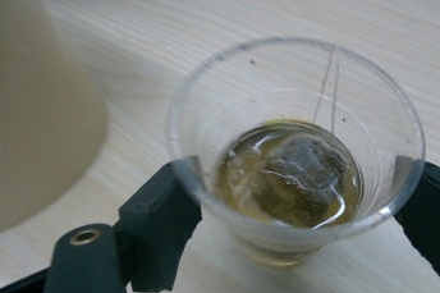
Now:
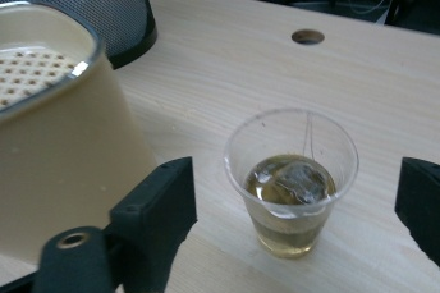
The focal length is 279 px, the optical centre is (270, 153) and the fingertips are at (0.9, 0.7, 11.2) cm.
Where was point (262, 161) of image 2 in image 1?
[248, 128]
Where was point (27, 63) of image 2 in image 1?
out of view
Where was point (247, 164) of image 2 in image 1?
[222, 129]
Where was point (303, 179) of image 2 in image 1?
[311, 164]
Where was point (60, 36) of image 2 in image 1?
out of view
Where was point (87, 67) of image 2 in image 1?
out of view
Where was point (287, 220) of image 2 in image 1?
[277, 242]
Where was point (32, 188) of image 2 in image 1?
out of view
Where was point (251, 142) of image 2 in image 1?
[230, 92]
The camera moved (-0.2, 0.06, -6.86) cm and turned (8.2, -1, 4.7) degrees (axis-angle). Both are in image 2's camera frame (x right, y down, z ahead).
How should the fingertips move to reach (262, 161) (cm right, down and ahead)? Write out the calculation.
Same point in image 1: (248, 128)
Lens distortion: small
Corrected for the turn = (248, 128) rotated by (-8.2, 1, -4.7) degrees = (253, 170)
Parallax in x = 253 - 262 = -9 px, too small to triangulate
Depth by eye ≈ 18.1 cm
Right of the camera = (x - centre x) · depth / focal length = (262 - 270) · 18.1 / 279 = -0.5 cm
Down from the camera = (y - centre y) · depth / focal length = (161 - 153) · 18.1 / 279 = 0.5 cm
Offset = (right, down, depth) - fingertips = (-0.5, 0.5, 18.1) - (0.9, 0.7, 11.2) = (-1.4, -0.2, 6.9) cm
Between the fingers? no
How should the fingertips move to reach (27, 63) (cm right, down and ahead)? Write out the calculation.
Same point in image 1: out of view, so can't triangulate
Depth by eye ≈ 19.6 cm
Right of the camera ≈ -17.3 cm
Down from the camera ≈ -6.4 cm
Offset = (right, down, depth) - fingertips = (-17.3, -6.4, 19.6) - (0.9, 0.7, 11.2) = (-18.2, -7.1, 8.4) cm
Between the fingers? no
